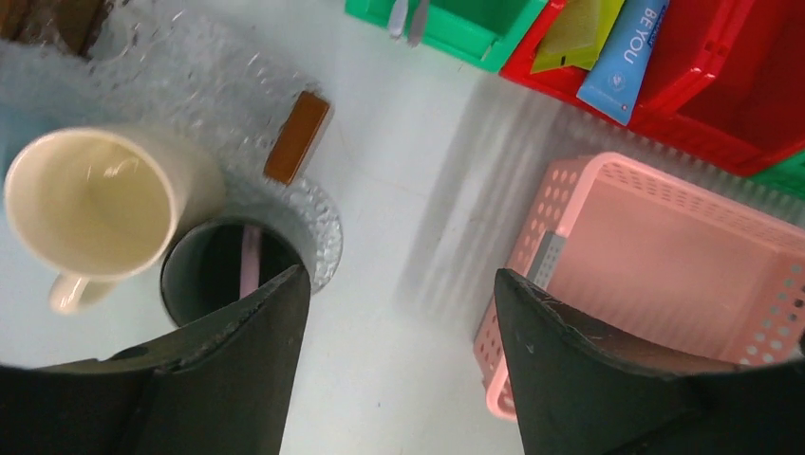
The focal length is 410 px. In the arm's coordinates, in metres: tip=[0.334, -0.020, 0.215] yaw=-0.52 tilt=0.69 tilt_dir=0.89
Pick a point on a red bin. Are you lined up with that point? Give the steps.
Red bin: pixel (759, 86)
Going straight down, the gripper lands at: (371, 206)
Offset right in the picture ≈ 0.338 m
Offset up in the picture ≈ 0.102 m
Picture right, in the arm's axes = (cos(yaw), sin(yaw)) = (cos(-0.52), sin(-0.52)) = (0.868, -0.497)
Picture up, in the arm's axes = (-sin(yaw), cos(yaw)) = (0.497, 0.868)
Move = offset right × picture right + offset up × picture up = 0.338 × (0.868, -0.497) + 0.102 × (0.497, 0.868) = (0.344, -0.079) m
New position = tip + move = (0.334, -0.020) + (0.344, -0.079) = (0.678, -0.099) m
Length of the move = √(0.344² + (-0.079)²) = 0.353 m
Lined up (within 0.02 m)? 0.353 ≥ 0.02, so no
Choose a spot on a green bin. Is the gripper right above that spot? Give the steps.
Green bin: pixel (466, 24)
Going straight down, the gripper lands at: (371, 206)
Offset right in the picture ≈ 0.065 m
Offset up in the picture ≈ 0.133 m
Picture right, in the arm's axes = (cos(yaw), sin(yaw)) = (cos(-0.52), sin(-0.52)) = (0.868, -0.497)
Picture up, in the arm's axes = (-sin(yaw), cos(yaw)) = (0.497, 0.868)
Move = offset right × picture right + offset up × picture up = 0.065 × (0.868, -0.497) + 0.133 × (0.497, 0.868) = (0.123, 0.083) m
New position = tip + move = (0.334, -0.020) + (0.123, 0.083) = (0.457, 0.063) m
Length of the move = √(0.123² + 0.083²) = 0.148 m
Lined up (within 0.02 m)? 0.148 ≥ 0.02, so no
